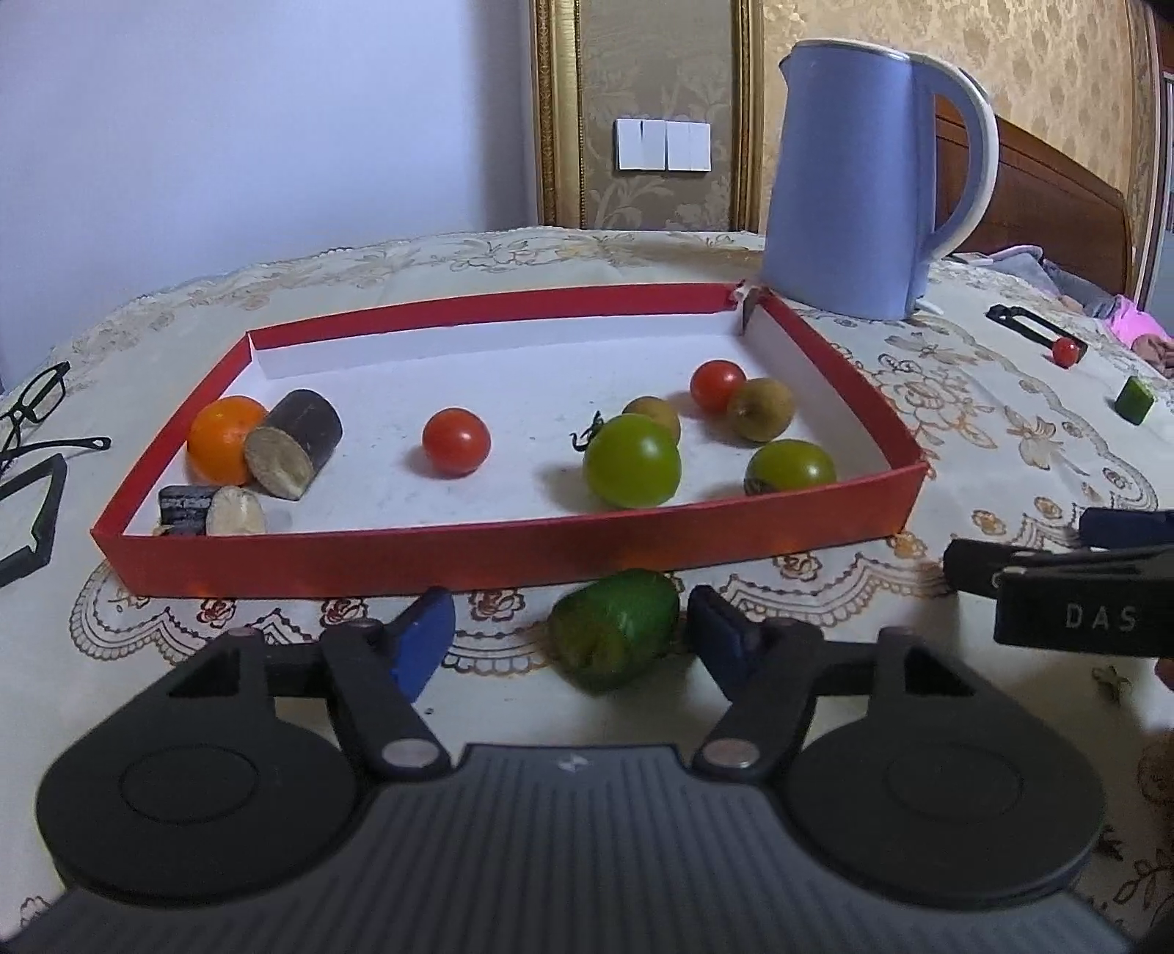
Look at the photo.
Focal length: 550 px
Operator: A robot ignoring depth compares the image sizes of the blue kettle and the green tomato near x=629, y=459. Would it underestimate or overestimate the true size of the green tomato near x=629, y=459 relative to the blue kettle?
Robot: overestimate
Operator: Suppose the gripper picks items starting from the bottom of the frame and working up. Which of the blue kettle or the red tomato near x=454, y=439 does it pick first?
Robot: the red tomato
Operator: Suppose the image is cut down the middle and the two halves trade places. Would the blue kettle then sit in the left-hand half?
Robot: yes
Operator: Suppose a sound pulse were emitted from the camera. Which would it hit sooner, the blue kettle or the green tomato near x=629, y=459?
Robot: the green tomato
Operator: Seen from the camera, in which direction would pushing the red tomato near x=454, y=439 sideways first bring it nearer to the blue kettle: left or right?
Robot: right
